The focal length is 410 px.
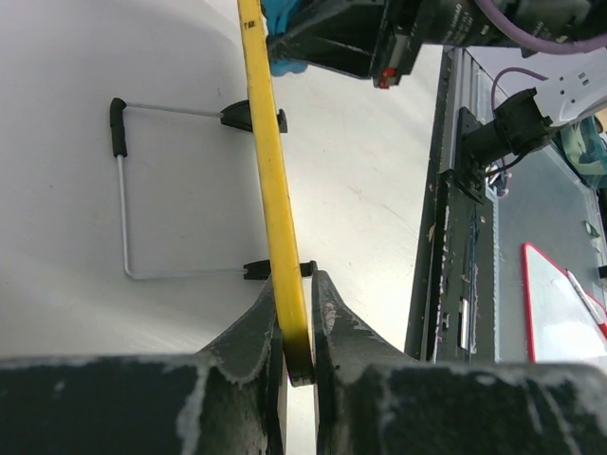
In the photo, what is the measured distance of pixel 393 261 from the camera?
48.9 centimetres

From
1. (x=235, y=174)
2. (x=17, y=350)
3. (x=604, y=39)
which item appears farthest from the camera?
(x=235, y=174)

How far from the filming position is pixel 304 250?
412 mm

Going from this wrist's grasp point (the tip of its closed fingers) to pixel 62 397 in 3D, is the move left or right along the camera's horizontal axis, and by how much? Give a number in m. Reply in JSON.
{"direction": "left", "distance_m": 0.019}

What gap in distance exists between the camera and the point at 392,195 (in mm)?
531

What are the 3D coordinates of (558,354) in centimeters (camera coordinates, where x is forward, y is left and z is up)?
(64.5, -40.7, -20.4)

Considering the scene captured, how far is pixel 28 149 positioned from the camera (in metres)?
0.29

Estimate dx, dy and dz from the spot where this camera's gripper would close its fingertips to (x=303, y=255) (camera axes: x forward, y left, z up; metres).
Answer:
(0.259, -0.001, -0.009)

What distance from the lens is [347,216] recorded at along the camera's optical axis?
0.47m

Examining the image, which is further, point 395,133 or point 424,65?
point 424,65

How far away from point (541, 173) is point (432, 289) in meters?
0.55

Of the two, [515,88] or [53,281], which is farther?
[515,88]

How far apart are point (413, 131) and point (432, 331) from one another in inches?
11.91

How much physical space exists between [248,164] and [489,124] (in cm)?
45.1

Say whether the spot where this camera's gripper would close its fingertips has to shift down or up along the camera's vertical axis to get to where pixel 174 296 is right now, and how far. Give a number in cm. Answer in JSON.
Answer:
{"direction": "down", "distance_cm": 3.4}

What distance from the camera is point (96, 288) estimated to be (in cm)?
28.5

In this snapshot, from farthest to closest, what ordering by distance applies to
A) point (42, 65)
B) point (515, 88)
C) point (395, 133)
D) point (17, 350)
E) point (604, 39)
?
point (515, 88), point (395, 133), point (42, 65), point (604, 39), point (17, 350)

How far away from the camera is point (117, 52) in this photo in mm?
358

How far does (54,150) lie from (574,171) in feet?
3.76

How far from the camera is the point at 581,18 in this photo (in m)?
0.26

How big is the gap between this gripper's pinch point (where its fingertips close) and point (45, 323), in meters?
0.20

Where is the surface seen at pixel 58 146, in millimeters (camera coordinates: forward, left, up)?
(302, 181, 60)

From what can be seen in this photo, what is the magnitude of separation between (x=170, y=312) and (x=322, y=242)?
0.18m

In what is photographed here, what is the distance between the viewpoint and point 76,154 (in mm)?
308

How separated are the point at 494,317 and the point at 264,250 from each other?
1.232 ft

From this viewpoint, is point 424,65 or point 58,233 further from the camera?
point 424,65

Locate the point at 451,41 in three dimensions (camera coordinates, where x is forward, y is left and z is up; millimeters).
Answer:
(267, -97, 122)
